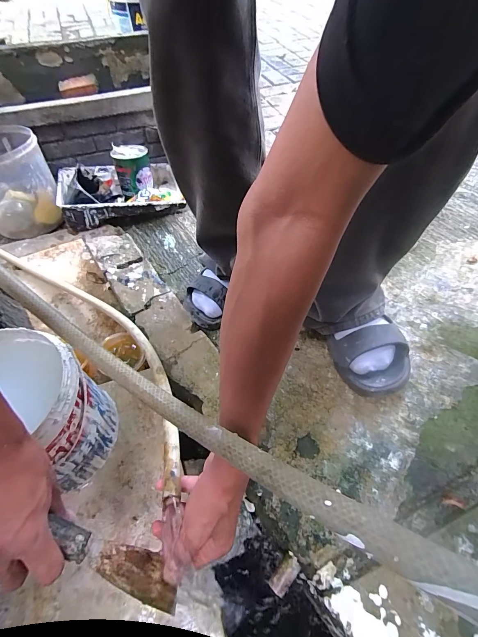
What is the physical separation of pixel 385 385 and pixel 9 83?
1.73m

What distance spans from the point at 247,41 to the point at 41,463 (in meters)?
0.47

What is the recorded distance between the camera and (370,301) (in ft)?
1.70

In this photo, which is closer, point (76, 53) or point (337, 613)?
point (337, 613)

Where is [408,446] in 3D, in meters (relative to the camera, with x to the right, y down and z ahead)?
(0.220, 0.167, 0.404)

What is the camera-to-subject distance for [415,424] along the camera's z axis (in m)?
0.43

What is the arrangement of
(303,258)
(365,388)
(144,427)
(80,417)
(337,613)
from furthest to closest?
(144,427)
(365,388)
(80,417)
(337,613)
(303,258)

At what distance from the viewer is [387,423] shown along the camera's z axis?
17.05 inches

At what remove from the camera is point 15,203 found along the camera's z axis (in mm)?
856

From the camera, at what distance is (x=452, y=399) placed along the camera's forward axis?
44.6cm

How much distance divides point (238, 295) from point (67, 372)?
252mm

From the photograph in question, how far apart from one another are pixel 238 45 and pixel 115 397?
52.3 centimetres

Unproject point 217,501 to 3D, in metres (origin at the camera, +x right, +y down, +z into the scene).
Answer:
(-0.021, 0.175, 0.296)

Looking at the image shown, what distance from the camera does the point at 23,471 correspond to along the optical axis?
0.26 metres

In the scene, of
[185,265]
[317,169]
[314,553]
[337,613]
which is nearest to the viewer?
[317,169]

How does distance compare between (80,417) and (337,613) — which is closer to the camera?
(337,613)

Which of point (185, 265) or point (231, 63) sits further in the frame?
point (185, 265)

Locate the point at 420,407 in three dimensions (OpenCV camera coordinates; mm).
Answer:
(260, 128, 444)

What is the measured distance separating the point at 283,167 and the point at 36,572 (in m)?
0.35

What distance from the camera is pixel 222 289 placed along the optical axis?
0.62 metres

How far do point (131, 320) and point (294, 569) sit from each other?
1.560 ft

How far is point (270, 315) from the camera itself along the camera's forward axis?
0.742 feet

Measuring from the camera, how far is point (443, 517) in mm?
358
